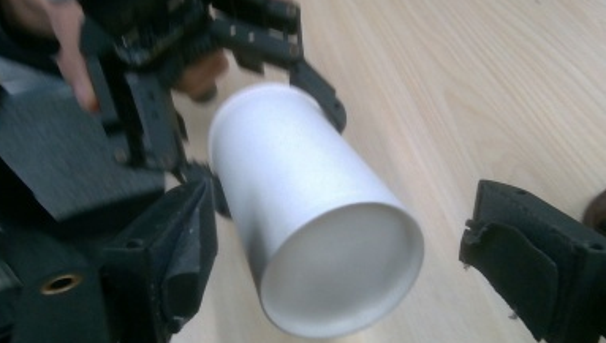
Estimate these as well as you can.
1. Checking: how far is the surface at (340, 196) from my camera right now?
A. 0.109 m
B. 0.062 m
A
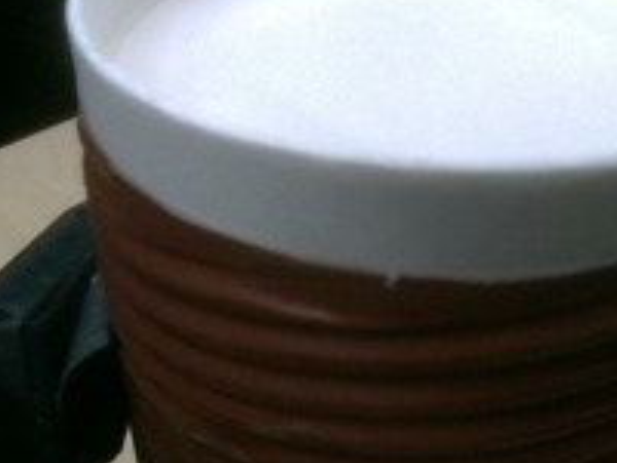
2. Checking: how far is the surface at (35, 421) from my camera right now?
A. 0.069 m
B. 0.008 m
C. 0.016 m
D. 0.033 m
A
